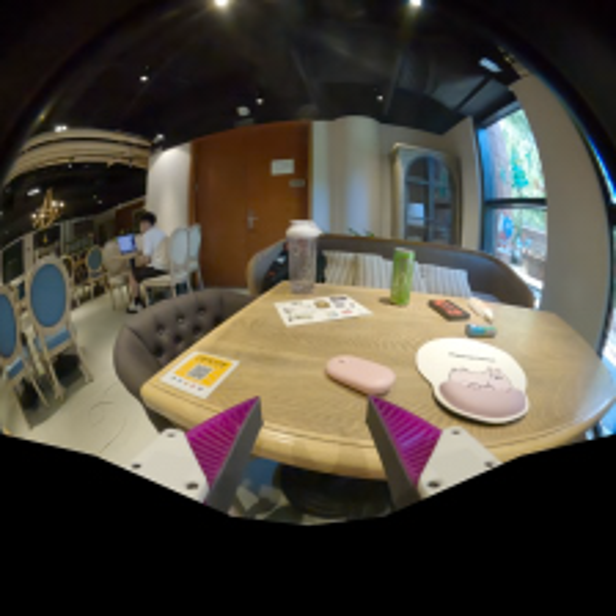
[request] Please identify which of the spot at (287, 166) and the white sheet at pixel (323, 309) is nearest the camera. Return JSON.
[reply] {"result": "white sheet at pixel (323, 309)"}
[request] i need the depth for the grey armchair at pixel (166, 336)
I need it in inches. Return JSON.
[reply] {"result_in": 27.3}
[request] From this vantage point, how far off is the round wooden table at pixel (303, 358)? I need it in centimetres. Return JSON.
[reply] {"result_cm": 39.2}
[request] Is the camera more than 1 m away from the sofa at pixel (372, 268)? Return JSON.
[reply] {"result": true}
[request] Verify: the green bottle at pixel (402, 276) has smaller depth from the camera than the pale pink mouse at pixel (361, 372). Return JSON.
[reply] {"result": false}
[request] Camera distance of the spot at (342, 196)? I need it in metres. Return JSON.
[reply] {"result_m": 2.850}
